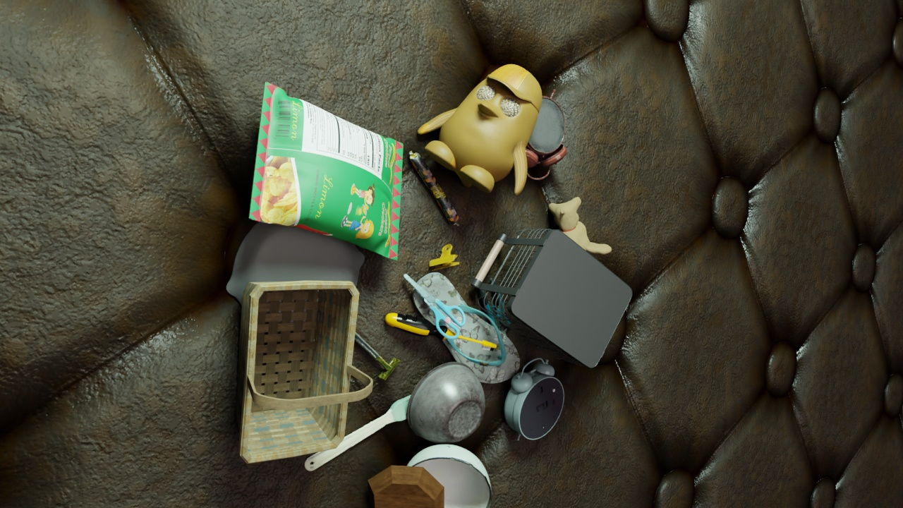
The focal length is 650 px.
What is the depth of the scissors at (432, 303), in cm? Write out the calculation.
Opposite edges: (407, 274), (450, 341)
Real size across the view: about 13.2 cm
Size in the image = sqrt((450 - 407)^2 + (341 - 274)^2) = 80 px
Depth = focal length * real size / size in the image = 650 * 13.2 / 80 = 107.2 cm
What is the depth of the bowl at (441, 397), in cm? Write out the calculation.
Opposite edges: (449, 362), (449, 443)
Real size across the view: about 13.7 cm
Size in the image = 443 - 362 = 81 px
Depth = focal length * real size / size in the image = 650 * 13.7 / 81 = 109.9 cm
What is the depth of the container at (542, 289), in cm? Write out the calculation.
Opposite edges: (487, 254), (618, 325)
Real size across the view: about 26.0 cm
Size in the image = sqrt((618 - 487)^2 + (325 - 254)^2) = 149 px
Depth = focal length * real size / size in the image = 650 * 26.0 / 149 = 113.4 cm
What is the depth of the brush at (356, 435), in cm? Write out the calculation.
Opposite edges: (306, 470), (408, 405)
Real size across the view: about 19.6 cm
Size in the image = sqrt((408 - 306)^2 + (470 - 405)^2) = 121 px
Depth = focal length * real size / size in the image = 650 * 19.6 / 121 = 105.3 cm
